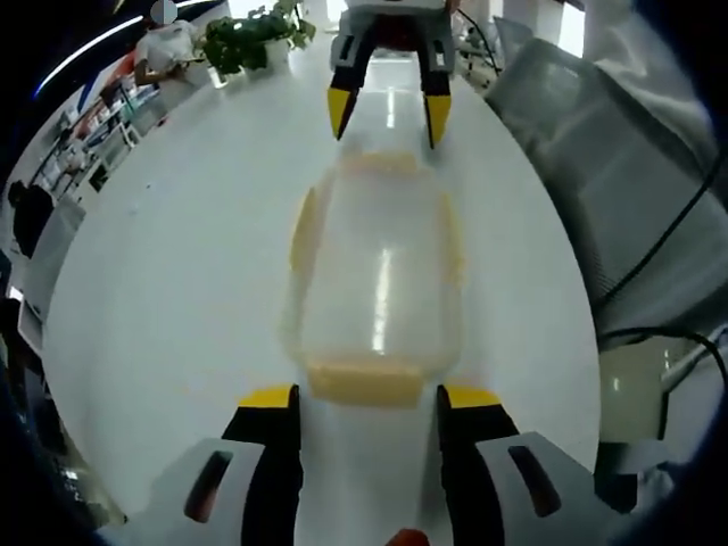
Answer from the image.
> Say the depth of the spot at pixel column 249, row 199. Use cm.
Looking through the camera, the spot at pixel column 249, row 199 is about 20.6 cm away.
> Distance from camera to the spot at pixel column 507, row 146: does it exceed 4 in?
yes
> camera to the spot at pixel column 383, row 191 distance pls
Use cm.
The range from the camera to the spot at pixel column 383, row 191 is 19.6 cm.
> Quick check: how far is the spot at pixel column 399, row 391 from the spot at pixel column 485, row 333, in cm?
The spot at pixel column 399, row 391 and the spot at pixel column 485, row 333 sit about 6.4 cm from each other.
